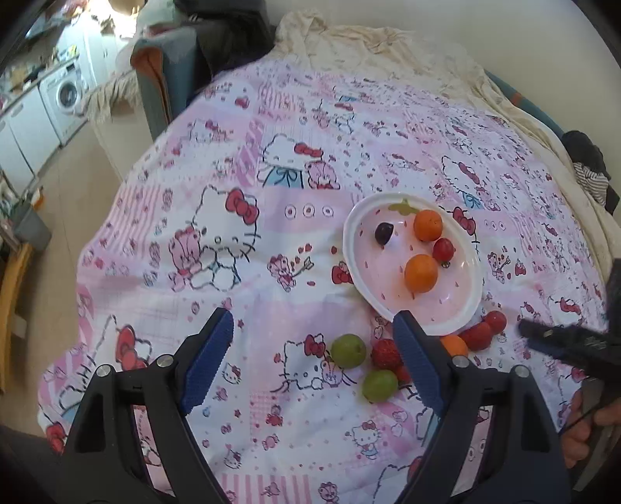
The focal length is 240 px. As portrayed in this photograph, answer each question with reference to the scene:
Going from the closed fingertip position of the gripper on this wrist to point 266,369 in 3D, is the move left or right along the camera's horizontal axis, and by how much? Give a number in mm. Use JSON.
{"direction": "left", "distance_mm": 39}

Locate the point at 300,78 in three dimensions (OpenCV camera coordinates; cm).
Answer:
(-3.1, -47.8, 54.5)

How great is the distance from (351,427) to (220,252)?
0.214 m

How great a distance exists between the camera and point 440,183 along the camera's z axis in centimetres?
34.8

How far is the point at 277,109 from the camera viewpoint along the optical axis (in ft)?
1.292

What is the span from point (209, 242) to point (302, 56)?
3.255 feet

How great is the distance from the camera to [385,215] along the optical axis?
1.017 ft

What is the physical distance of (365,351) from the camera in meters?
0.196

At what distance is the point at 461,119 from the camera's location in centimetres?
57.2

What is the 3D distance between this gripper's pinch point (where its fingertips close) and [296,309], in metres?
0.088

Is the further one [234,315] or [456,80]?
[456,80]

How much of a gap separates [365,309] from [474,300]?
0.478 ft

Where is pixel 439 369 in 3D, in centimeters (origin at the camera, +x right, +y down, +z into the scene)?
(4.3, 4.1, 6.5)

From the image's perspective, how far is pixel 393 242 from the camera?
0.299m

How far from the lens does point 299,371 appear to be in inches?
7.51

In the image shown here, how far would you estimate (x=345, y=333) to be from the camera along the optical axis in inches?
8.10

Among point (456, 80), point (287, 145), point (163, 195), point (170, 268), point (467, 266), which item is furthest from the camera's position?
point (456, 80)

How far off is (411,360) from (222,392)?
0.536ft

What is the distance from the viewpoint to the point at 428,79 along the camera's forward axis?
83.5cm

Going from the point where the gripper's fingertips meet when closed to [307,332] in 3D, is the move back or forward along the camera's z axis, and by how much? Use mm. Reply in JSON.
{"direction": "forward", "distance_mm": 75}

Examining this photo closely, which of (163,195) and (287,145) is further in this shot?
(287,145)

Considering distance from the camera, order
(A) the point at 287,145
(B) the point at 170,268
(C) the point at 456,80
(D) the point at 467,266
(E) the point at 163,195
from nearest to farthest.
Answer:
(B) the point at 170,268
(E) the point at 163,195
(D) the point at 467,266
(A) the point at 287,145
(C) the point at 456,80

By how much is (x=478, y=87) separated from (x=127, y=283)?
1555mm

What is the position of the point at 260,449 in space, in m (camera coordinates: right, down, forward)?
(-0.044, 0.171, 0.147)

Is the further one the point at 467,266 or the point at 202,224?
the point at 467,266

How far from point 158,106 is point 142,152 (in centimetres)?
37.9

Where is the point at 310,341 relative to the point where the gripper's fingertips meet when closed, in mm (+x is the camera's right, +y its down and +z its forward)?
(-1, 48, 72)
